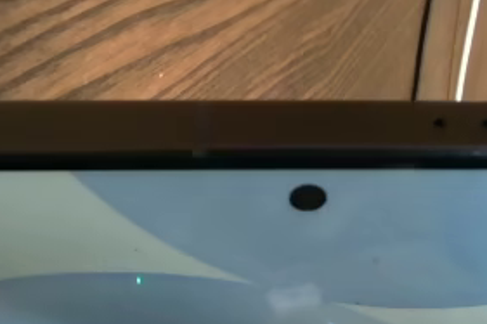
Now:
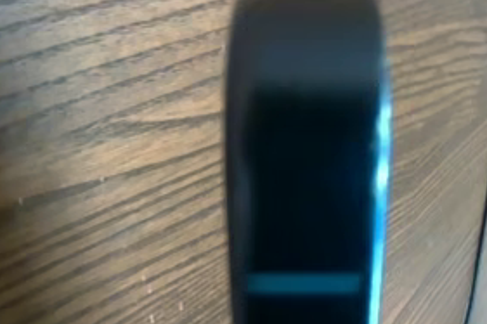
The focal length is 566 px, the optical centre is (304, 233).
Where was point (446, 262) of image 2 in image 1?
hidden
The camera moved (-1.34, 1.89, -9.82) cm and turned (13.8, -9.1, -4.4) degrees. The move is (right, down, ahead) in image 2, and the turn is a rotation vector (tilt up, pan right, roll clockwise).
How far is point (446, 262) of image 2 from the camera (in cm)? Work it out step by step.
Same point in image 1: hidden, so can't triangulate
Depth by eye ~ 41.8 cm
